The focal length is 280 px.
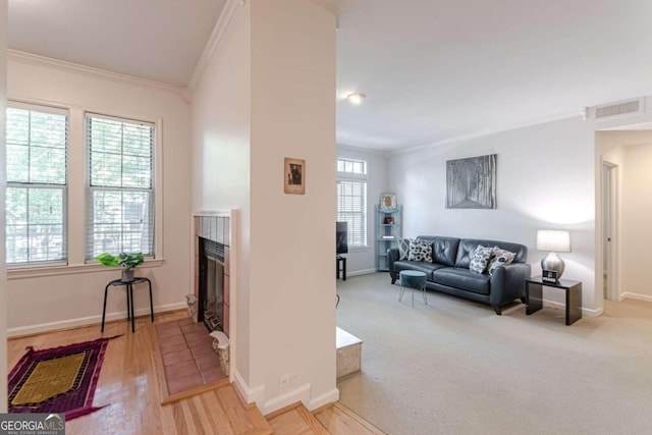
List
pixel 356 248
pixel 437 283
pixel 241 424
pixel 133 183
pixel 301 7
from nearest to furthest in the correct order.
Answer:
1. pixel 241 424
2. pixel 301 7
3. pixel 133 183
4. pixel 437 283
5. pixel 356 248

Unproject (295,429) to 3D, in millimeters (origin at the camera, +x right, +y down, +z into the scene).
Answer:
(-172, 1210, 1611)

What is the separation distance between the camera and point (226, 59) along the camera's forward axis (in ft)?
6.98

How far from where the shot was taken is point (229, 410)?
166 centimetres

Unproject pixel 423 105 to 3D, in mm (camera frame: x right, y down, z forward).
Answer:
(1276, -1470, 3699)

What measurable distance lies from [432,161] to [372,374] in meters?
4.52

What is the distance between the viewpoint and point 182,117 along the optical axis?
11.4 ft

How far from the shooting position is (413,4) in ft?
6.28

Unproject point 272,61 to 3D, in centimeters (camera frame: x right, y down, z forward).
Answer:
(-33, -96, 174)

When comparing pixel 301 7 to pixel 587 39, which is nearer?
pixel 301 7

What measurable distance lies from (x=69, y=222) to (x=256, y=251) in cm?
252

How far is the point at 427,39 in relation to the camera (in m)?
2.28

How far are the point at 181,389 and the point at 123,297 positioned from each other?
190 centimetres

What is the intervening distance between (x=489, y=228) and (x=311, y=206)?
4125mm

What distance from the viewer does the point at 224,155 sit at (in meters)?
2.20

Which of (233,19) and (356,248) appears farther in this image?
(356,248)

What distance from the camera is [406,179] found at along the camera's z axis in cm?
628

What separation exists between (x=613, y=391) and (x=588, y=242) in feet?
7.39

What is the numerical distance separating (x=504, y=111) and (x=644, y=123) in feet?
4.85

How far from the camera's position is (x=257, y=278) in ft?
5.60

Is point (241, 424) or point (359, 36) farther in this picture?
point (359, 36)

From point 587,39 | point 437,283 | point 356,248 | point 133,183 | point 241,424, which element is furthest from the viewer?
point 356,248

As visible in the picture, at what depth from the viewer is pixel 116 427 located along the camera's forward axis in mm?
1557
